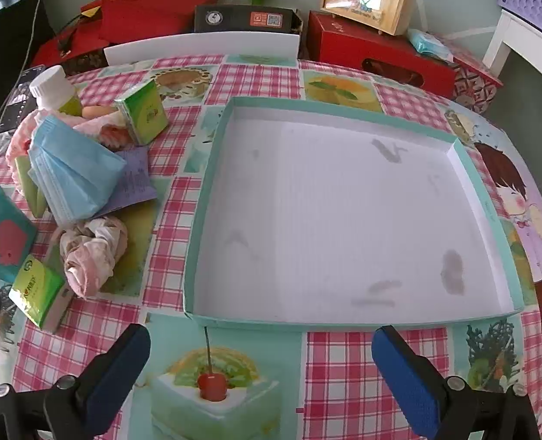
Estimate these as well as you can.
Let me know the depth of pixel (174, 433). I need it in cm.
11.9 centimeters
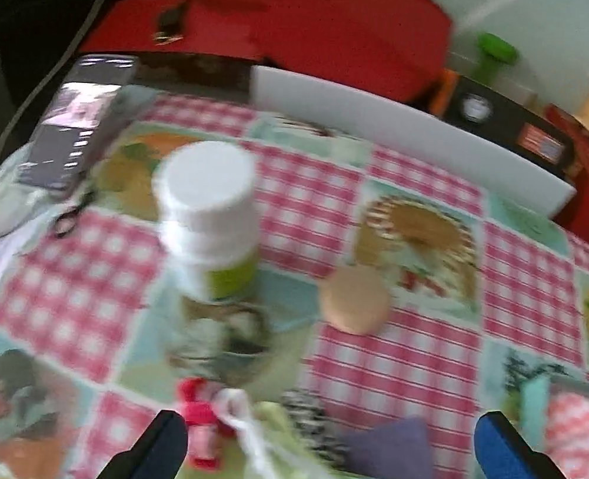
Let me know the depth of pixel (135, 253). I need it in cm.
25.1 centimeters
